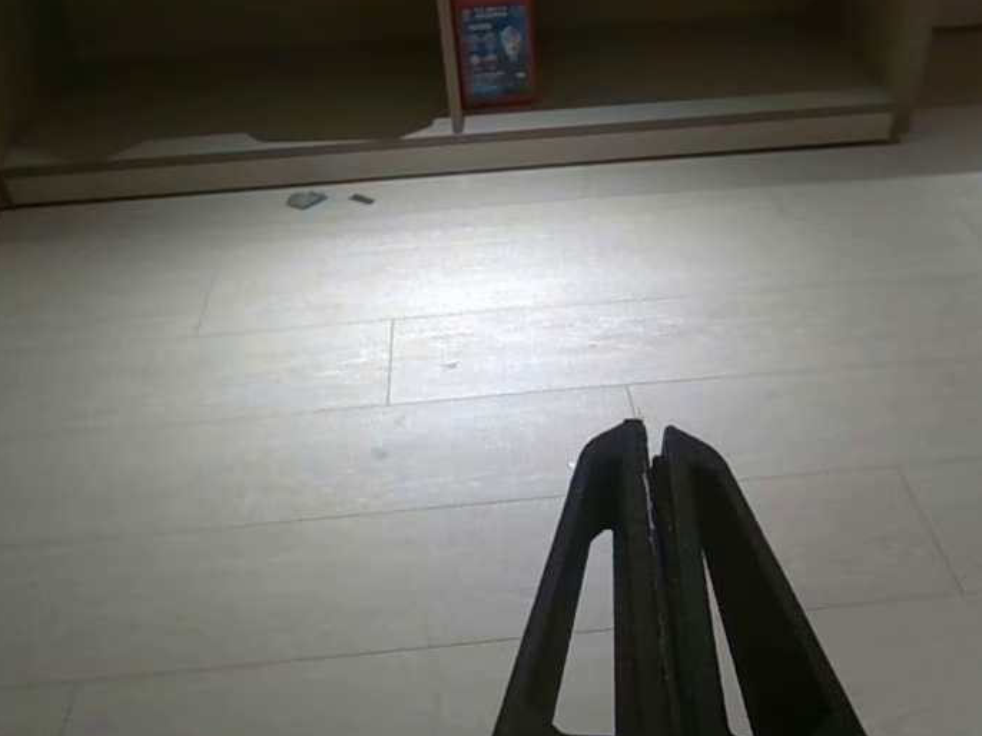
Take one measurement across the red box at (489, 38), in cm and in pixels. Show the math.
Real size ≈ 13.9 cm
Opposite edges: (452, 40), (532, 36)
Size in pixels = sqrt((532 - 452)^2 + (40 - 36)^2) = 80 px
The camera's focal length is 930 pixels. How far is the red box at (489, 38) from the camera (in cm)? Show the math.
Distance = focal length * real size / size in pixels = 930 * 13.9 / 80 = 161.6 cm
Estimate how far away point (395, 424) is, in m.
1.17
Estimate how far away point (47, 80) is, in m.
1.75
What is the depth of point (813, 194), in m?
1.57
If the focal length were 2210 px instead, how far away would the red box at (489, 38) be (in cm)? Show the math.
Distance = focal length * real size / size in pixels = 2210 * 13.9 / 80 = 384.0 cm
